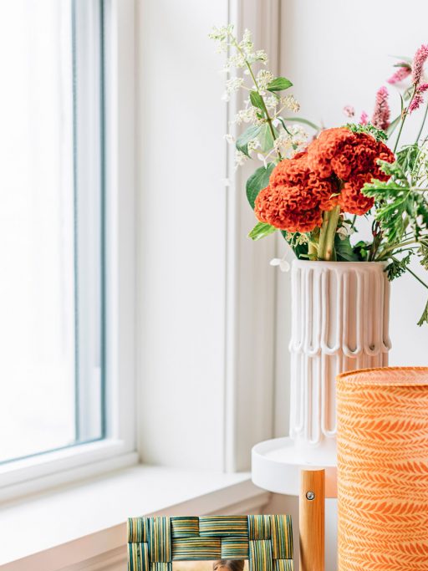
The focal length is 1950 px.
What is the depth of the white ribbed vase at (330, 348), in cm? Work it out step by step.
Edge pixels: (333, 262), (330, 445)
True size ≈ 22.2 cm
Size in pixels = sqrt((333 - 330)^2 + (445 - 262)^2) = 183 px
Depth = focal length * true size / size in pixels = 1950 * 22.2 / 183 = 236.6 cm
